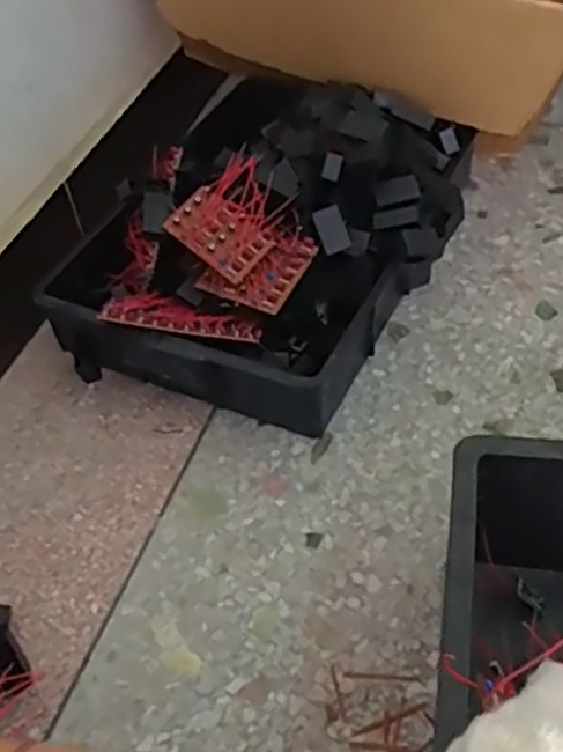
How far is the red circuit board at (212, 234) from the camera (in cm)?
80.4
